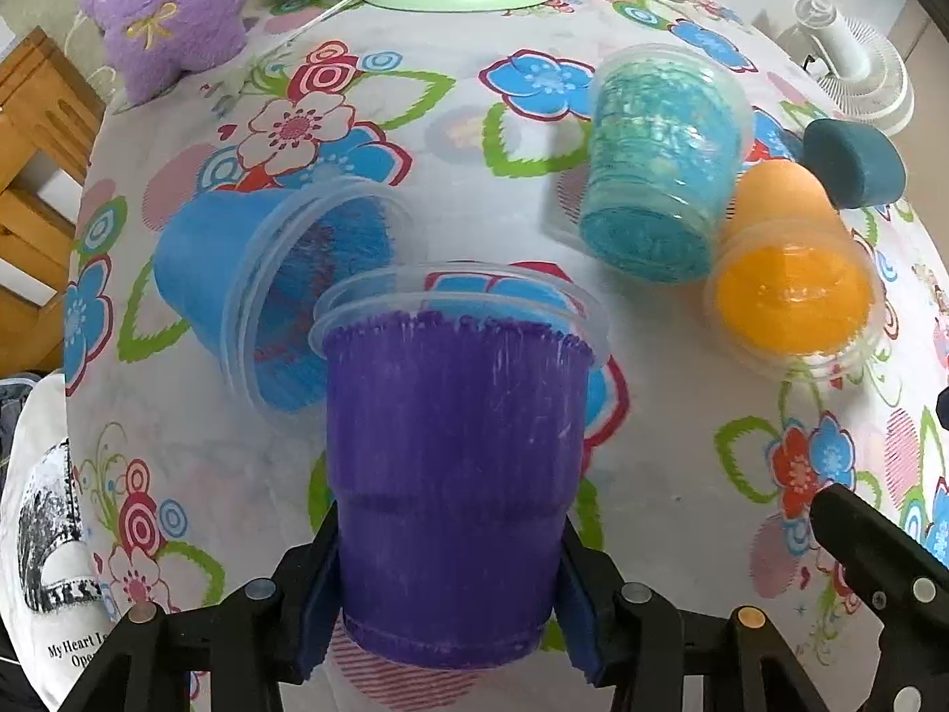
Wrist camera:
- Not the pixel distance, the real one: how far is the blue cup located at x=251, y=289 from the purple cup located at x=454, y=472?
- That's roughly 5.9 cm.
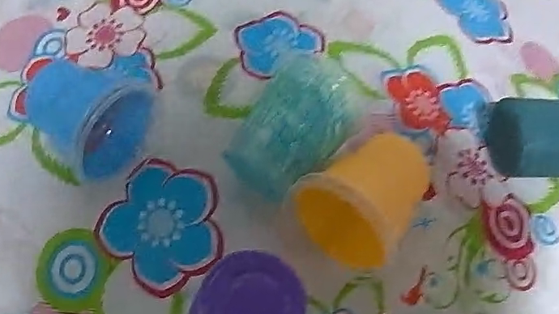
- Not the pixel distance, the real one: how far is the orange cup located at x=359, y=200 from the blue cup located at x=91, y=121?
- That's roughly 15.8 cm.
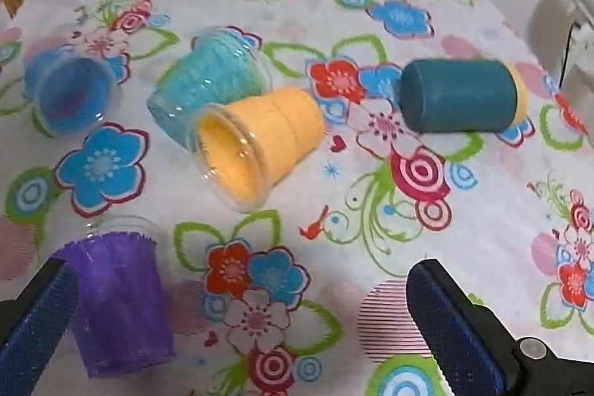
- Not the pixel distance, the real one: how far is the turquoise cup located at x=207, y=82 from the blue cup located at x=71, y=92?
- That's roughly 13.8 cm.
